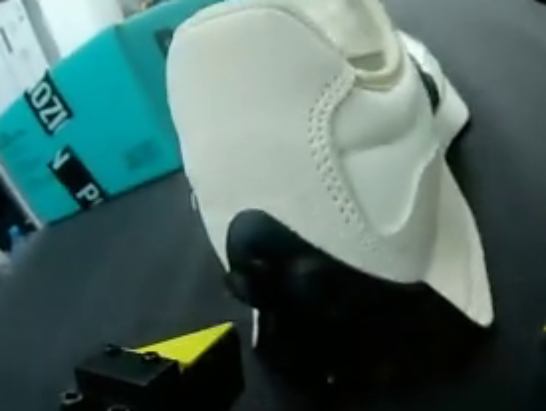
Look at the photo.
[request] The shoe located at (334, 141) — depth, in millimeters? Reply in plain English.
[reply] Relative to the camera, the shoe located at (334, 141) sits at a depth of 96mm.
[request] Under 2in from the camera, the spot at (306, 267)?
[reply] no
